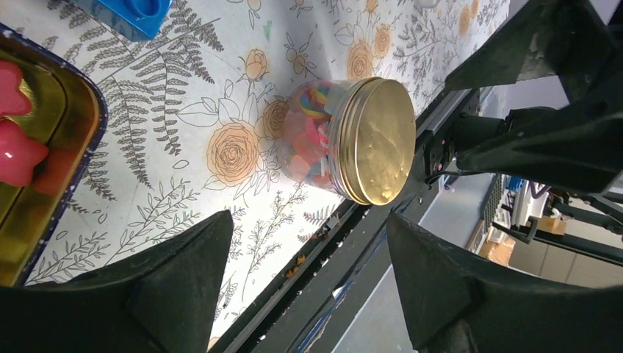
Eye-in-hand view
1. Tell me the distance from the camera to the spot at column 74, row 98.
11.8 cm
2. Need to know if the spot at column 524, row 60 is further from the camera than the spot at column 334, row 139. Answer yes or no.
Yes
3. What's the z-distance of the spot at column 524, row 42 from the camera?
21.4 cm
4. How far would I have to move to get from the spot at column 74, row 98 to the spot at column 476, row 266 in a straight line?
14.7 cm
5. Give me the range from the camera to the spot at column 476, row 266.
8.3 cm
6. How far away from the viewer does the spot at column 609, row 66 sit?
17.8 cm
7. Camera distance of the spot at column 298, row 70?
22.7 cm
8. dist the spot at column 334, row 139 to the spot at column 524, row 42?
15.2 cm
